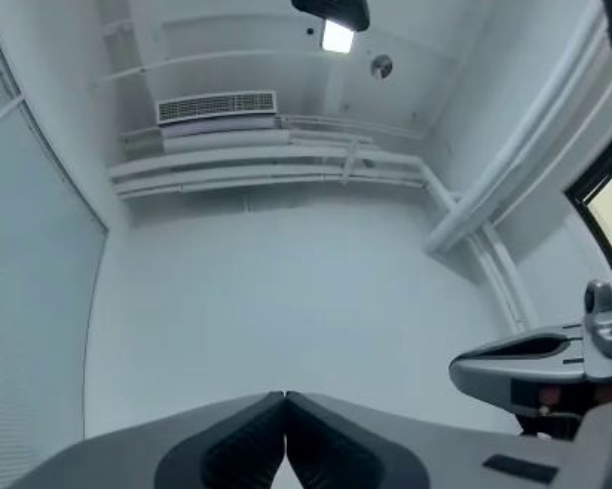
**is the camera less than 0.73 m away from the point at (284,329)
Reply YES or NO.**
NO

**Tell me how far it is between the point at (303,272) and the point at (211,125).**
My estimate is 1.35 m.

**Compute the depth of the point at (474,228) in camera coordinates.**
1.79 m.

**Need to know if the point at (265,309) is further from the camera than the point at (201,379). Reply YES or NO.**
YES

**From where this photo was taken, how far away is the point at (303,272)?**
That's 1.74 m.

